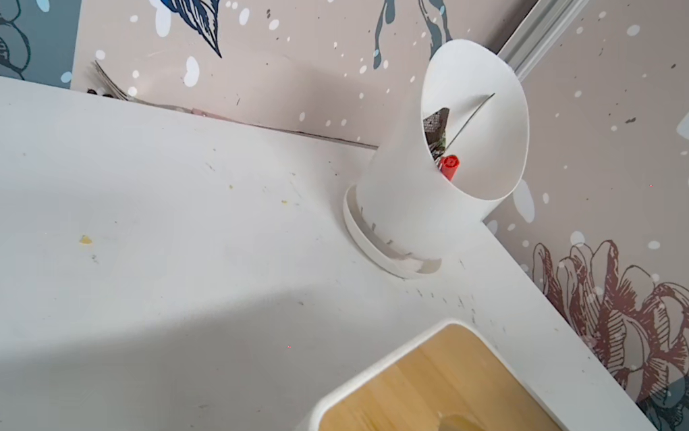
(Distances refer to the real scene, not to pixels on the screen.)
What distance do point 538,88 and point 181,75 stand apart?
1.701ft

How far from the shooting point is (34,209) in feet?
0.848

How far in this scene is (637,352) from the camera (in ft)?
2.067

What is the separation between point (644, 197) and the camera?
24.74 inches

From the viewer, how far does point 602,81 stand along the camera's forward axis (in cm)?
66.3

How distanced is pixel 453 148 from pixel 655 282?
0.351 m

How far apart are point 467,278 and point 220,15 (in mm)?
373

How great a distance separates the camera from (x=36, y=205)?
10.32 inches

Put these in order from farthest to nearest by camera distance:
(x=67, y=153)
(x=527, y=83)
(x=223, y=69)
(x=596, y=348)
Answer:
(x=527, y=83)
(x=596, y=348)
(x=223, y=69)
(x=67, y=153)

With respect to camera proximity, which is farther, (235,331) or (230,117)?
(230,117)

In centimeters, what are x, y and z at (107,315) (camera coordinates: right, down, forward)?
(-13.5, 5.3, 24.0)

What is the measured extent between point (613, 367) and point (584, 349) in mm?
105

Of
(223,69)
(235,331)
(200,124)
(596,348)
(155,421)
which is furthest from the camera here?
(596,348)

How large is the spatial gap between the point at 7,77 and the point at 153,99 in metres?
0.127

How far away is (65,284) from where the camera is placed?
23.7 centimetres

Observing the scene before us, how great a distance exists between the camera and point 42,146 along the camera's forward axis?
0.978 ft

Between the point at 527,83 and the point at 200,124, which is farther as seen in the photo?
the point at 527,83

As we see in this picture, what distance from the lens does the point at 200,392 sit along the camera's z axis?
0.795ft

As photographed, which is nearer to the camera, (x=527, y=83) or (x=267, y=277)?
(x=267, y=277)

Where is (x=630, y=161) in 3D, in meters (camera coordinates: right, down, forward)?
(0.360, -0.063, 0.639)

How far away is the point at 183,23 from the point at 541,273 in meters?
0.581

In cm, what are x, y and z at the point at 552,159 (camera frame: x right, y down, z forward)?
(29.2, -7.3, 70.3)

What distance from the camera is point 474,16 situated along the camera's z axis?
0.689m
